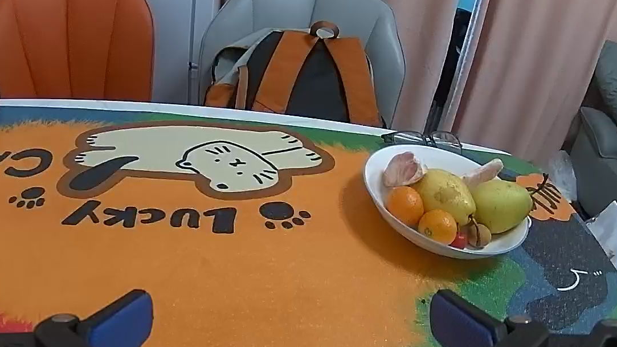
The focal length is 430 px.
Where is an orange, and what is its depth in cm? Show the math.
Position in the image: (403, 201)
Edges: (389, 192), (422, 215)
Span in pixels = √((422 − 389)² + (215 − 192)²) = 40 px
True span ≈ 4.2 cm
Depth = focal length × true span ÷ span in pixels = 430 × 4.2 ÷ 40 = 45.1 cm
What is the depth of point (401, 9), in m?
1.554
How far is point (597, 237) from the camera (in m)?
1.483
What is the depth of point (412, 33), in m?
1.618
